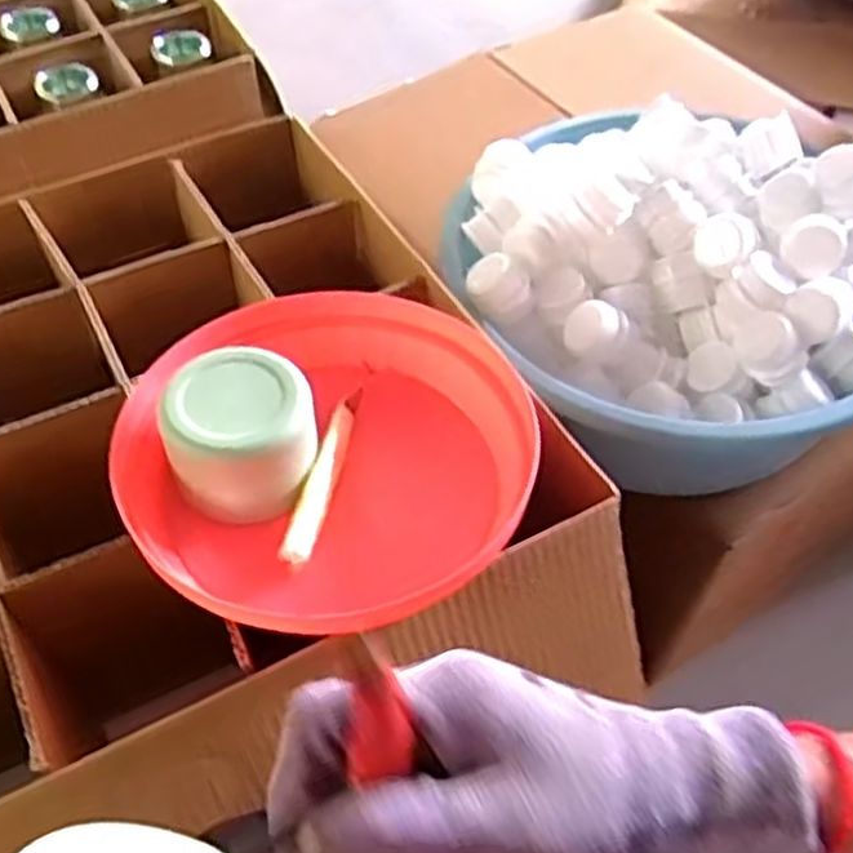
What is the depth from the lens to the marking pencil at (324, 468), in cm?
53.2
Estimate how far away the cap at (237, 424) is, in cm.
51.4
